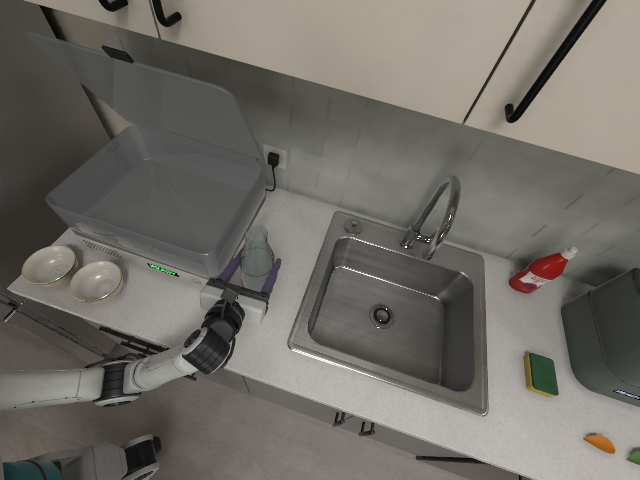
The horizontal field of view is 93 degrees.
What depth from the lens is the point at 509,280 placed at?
0.990 meters

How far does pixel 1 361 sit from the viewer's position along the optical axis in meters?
1.476

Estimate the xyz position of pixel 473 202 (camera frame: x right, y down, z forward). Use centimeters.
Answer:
(45.9, -11.2, 90.7)

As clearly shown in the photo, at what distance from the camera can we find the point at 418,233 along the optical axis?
96.3 cm

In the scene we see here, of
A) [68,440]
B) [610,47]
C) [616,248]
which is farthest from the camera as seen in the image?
[68,440]

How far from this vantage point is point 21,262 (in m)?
0.951

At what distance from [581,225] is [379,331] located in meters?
0.665

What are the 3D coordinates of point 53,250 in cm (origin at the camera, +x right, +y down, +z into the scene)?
(-72.2, 2.8, 82.3)

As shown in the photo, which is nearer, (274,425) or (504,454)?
(504,454)

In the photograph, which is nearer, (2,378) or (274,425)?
(2,378)

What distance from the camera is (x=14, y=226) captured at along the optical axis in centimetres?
89.8

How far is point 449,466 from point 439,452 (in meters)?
0.212

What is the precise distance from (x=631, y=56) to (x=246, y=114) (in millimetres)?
817

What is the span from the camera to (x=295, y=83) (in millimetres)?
781

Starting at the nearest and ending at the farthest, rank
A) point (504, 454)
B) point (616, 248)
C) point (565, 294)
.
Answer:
point (504, 454), point (616, 248), point (565, 294)

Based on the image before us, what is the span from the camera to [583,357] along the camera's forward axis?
2.697 feet

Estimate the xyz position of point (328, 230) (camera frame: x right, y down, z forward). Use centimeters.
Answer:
(2.9, -3.2, 102.3)

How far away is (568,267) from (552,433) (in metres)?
0.519

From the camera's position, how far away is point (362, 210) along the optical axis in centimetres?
107.2

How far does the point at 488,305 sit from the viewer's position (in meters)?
0.939

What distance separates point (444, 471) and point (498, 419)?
3.140 feet

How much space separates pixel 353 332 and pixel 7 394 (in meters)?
0.810
